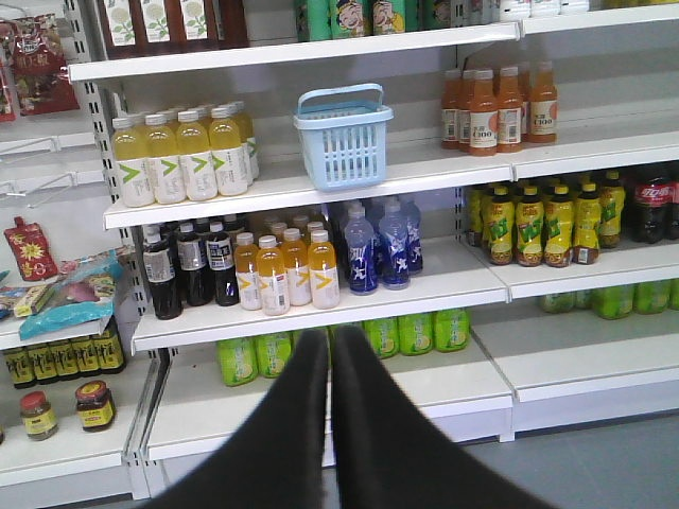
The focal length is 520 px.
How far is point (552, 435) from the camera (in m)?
1.365
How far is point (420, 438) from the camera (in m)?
0.075
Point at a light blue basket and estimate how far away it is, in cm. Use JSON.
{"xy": [345, 141], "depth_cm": 106.4}
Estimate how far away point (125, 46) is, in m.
1.036
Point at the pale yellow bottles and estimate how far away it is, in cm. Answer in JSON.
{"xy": [181, 154], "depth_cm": 109.0}
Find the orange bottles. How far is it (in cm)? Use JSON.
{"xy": [503, 106], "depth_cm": 113.5}
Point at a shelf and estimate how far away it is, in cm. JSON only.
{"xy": [424, 169], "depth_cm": 119.2}
